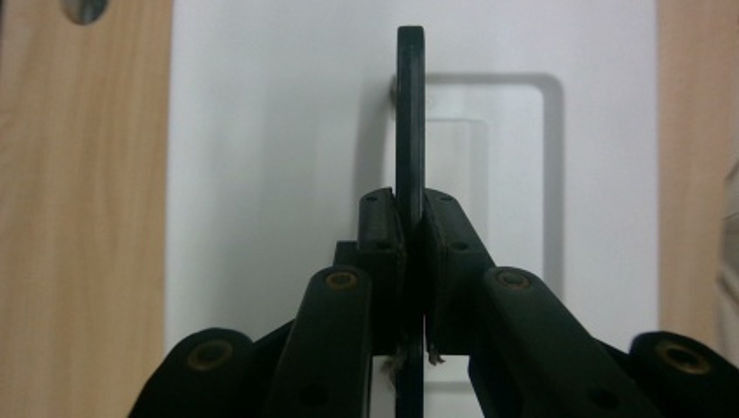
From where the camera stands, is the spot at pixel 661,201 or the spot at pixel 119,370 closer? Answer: spot at pixel 661,201
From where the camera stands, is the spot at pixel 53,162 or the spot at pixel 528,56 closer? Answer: spot at pixel 528,56
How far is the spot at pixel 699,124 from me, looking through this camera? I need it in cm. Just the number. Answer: 25.5
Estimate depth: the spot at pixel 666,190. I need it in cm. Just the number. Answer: 25.7
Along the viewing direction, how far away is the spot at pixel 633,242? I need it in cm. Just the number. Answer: 25.9
